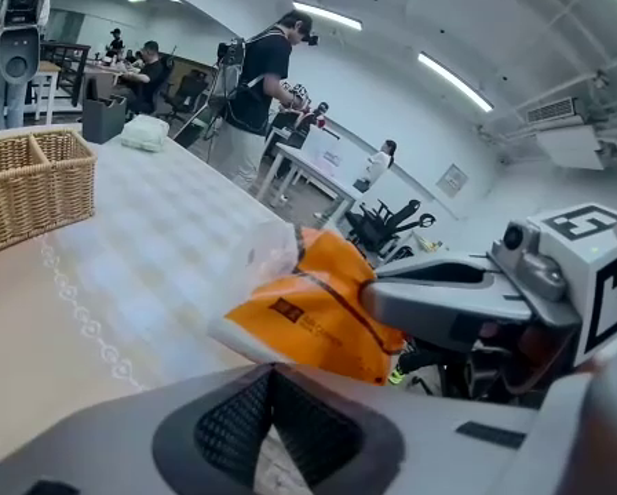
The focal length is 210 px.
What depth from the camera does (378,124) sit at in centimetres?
365.1

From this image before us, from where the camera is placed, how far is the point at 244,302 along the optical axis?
98mm

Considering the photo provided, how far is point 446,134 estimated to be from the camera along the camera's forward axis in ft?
11.306

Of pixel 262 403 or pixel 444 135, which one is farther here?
pixel 444 135

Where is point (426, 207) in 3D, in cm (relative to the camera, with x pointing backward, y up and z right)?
(-382.9, 77.9, 227.0)

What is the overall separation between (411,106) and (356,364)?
4.703 metres

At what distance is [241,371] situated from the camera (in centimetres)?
8.9

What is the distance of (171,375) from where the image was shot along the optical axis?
5.55 inches

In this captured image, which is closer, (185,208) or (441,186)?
(185,208)

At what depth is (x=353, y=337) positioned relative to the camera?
0.134 m

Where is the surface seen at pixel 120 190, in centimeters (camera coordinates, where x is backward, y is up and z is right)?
(-26.8, 10.6, -31.9)

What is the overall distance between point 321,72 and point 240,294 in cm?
495.3

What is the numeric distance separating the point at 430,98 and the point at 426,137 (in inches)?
30.53

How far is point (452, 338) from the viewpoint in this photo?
106mm

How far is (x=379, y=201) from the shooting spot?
384.3 centimetres

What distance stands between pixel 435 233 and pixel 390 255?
1319 millimetres

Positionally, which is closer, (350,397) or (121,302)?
(350,397)

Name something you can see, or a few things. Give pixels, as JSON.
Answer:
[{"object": "thin pale strip", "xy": [284, 481]}]
